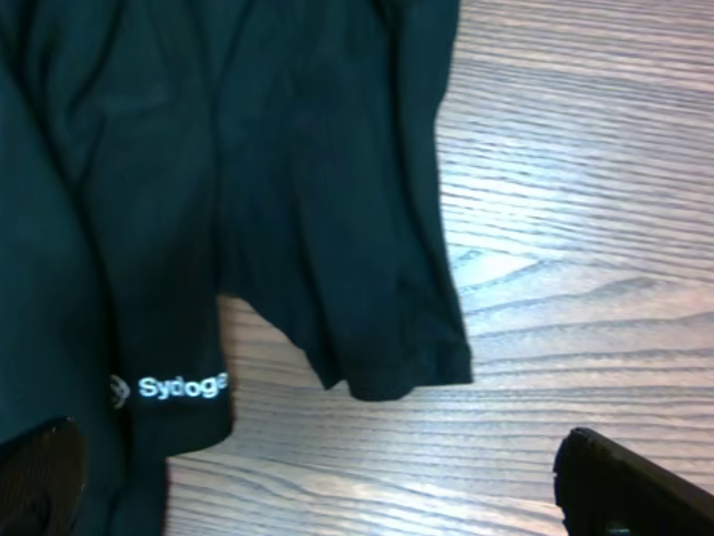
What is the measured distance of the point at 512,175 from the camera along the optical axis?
24.5 cm

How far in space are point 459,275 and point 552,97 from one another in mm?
95

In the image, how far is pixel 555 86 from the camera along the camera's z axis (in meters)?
0.243

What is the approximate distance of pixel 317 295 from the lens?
0.223m

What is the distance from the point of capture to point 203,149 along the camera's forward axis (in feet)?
0.734

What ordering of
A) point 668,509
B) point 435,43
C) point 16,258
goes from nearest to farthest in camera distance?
point 668,509
point 16,258
point 435,43

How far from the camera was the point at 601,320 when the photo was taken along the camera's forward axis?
9.81 inches

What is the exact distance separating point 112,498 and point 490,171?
0.776ft

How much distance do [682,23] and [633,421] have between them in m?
0.191

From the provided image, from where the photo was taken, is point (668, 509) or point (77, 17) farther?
point (77, 17)

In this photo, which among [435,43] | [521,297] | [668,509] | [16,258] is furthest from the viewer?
[521,297]

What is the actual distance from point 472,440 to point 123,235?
194 mm

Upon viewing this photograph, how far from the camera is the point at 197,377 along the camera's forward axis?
227 mm

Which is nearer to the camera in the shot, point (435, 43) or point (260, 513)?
point (435, 43)

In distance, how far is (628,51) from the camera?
0.243 m

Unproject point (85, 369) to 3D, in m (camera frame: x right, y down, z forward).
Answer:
(-0.120, 0.045, 0.212)

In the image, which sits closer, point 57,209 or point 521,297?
point 57,209

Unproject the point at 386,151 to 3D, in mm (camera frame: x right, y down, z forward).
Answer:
(13, -53, 227)

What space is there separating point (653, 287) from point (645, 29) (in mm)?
122

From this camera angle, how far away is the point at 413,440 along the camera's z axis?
0.822 feet

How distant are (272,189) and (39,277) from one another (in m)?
0.108

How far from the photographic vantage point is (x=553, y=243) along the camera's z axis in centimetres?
24.7

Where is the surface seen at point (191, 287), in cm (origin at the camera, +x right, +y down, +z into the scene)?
(-7.6, 0.9, 22.4)
